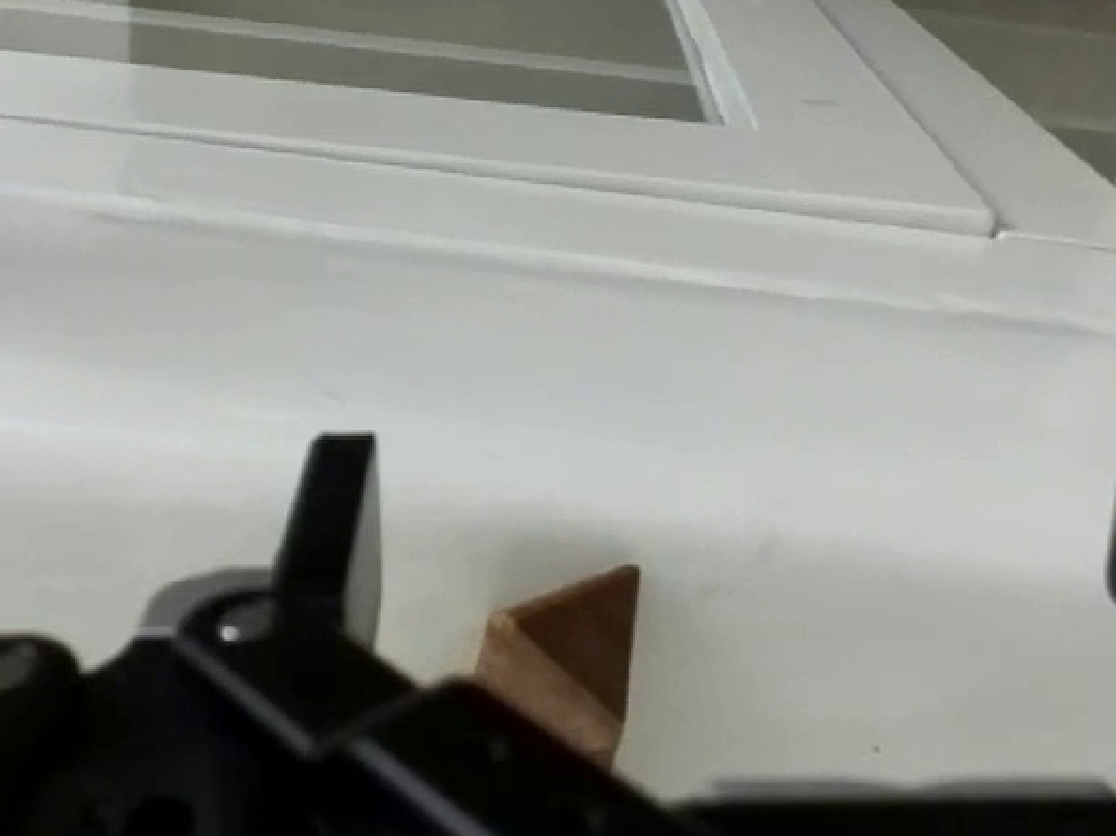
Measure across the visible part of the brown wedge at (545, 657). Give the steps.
Physical size ≈ 2.2 cm
Edges: (478, 650), (629, 667)
Size in pixels = √((629 - 478)² + (667 - 650)²) = 152 px
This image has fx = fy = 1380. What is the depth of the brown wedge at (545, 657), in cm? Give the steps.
Depth = focal length × physical size / size in pixels = 1380 × 2.2 / 152 = 20.0 cm
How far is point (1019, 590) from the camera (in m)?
0.20
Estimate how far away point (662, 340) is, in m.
0.25
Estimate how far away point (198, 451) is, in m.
0.21
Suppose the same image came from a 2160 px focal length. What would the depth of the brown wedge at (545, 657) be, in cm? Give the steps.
Depth = focal length × physical size / size in pixels = 2160 × 2.2 / 152 = 31.3 cm
